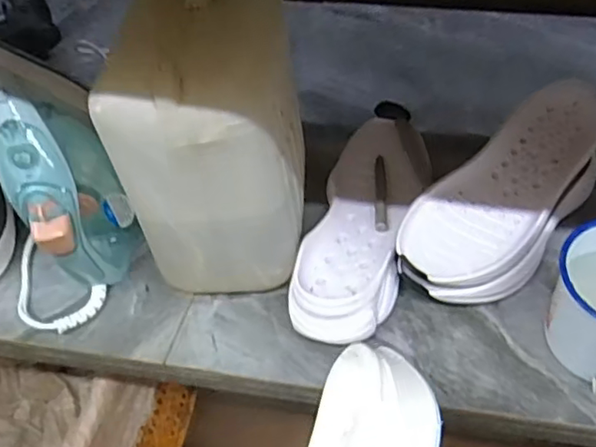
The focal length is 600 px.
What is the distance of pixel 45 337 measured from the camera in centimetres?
57.0

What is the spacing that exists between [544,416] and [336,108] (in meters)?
0.45

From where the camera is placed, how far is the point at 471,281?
0.51 m

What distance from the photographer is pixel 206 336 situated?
1.812 feet

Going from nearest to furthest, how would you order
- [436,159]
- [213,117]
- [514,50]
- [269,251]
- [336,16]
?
[213,117]
[269,251]
[436,159]
[514,50]
[336,16]

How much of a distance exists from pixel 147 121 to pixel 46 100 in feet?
0.38

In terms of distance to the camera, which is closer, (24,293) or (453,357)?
(453,357)

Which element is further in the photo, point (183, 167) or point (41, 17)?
point (41, 17)

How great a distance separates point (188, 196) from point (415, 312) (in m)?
0.23

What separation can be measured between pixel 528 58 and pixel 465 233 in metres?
0.42

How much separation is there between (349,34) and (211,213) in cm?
50.4

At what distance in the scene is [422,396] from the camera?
320 mm

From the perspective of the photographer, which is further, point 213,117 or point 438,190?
point 438,190

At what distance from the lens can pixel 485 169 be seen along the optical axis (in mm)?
563

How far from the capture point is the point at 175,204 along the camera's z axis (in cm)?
47.2

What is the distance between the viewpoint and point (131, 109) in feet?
1.38

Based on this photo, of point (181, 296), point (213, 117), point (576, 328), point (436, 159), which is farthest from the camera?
point (436, 159)

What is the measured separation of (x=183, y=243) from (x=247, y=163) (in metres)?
0.10

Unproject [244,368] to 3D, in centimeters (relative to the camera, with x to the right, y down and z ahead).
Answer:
(-4.6, 12.6, 52.7)

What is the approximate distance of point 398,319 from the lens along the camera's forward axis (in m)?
0.54

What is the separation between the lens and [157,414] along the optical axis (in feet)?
4.13

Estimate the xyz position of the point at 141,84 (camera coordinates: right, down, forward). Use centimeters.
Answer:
(-10.3, -9.2, 41.3)

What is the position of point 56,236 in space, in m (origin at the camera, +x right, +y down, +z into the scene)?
(-0.189, 0.010, 0.498)
